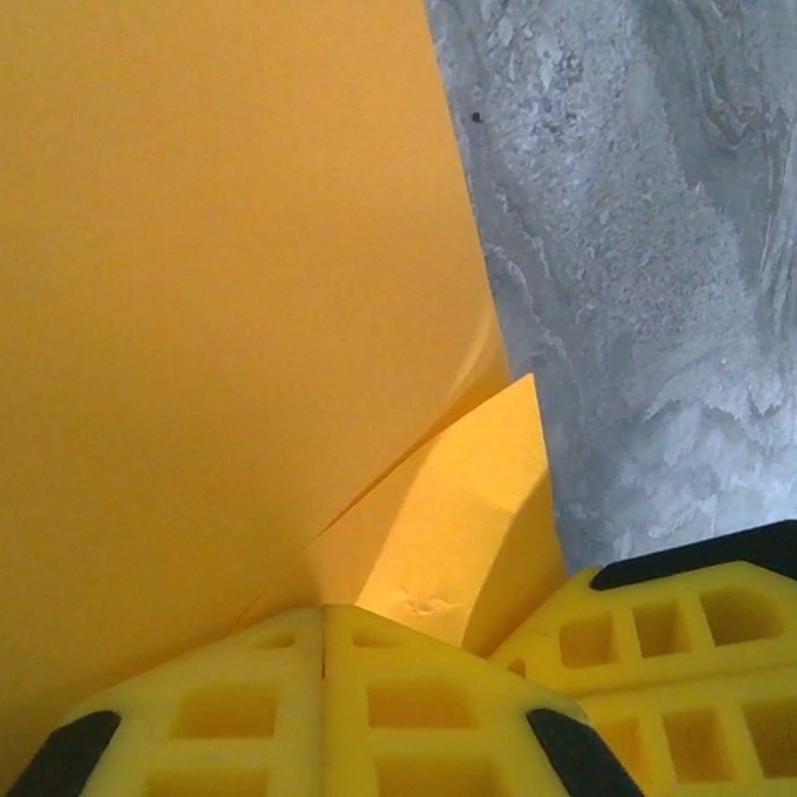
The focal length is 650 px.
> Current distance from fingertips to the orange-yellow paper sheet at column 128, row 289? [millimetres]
57 millimetres, roughly.
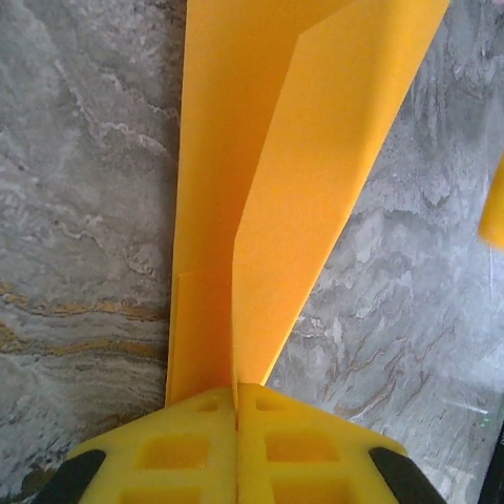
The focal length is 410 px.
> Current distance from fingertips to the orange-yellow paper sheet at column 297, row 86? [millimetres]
79 millimetres, roughly.
